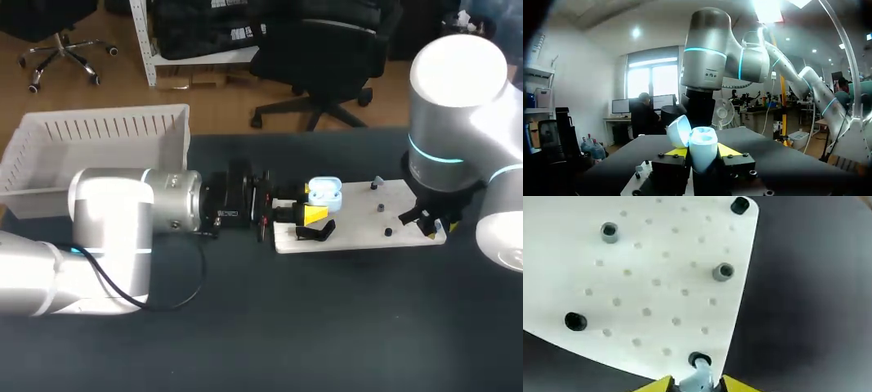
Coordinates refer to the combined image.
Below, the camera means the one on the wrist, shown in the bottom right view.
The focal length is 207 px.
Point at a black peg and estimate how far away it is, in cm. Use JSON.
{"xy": [694, 358], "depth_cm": 12.6}
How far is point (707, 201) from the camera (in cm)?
14.8
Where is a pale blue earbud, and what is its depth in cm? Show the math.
Location: (696, 384)
Endpoints: (691, 375), (713, 389)
Apparent size = √((713 - 691)² + (389 - 375)²) = 26 px
Actual size ≈ 1.4 cm
Depth = focal length × actual size / apparent size = 207 × 1.4 / 26 = 11.1 cm
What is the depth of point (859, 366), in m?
0.195
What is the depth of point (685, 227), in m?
0.140
